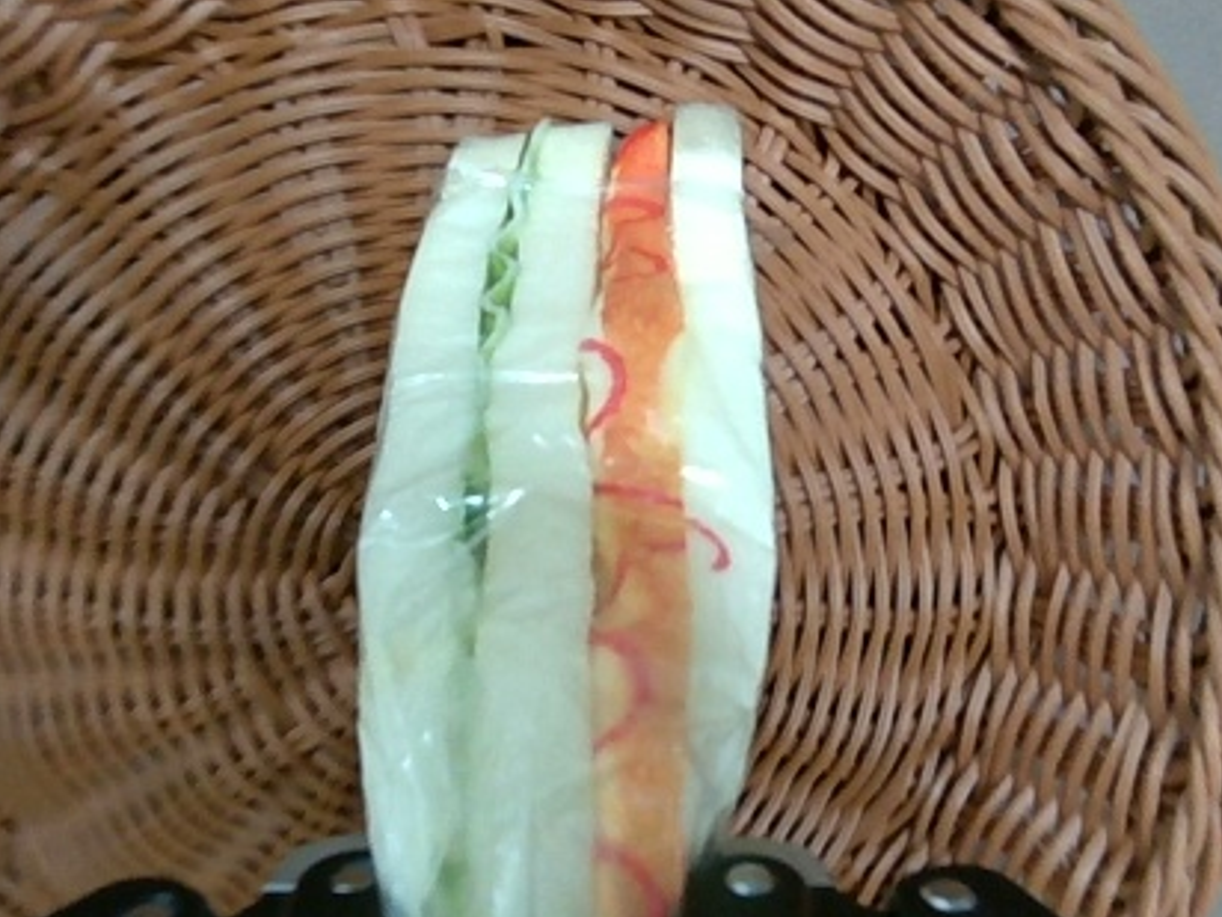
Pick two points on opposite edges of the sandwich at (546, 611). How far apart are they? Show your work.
Physical size ~ 4.8 cm
Edge pixels: (360, 611), (769, 611)
Apparent size = 769 - 360 = 409 px
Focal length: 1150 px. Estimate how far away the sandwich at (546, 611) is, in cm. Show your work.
Distance = focal length * physical size / apparent size = 1150 * 4.8 / 409 = 13.5 cm
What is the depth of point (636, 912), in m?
0.119
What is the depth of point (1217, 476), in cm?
19.1
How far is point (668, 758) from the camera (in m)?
0.125
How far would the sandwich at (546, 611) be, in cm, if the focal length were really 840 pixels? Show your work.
Distance = focal length * physical size / apparent size = 840 * 4.8 / 409 = 9.9 cm
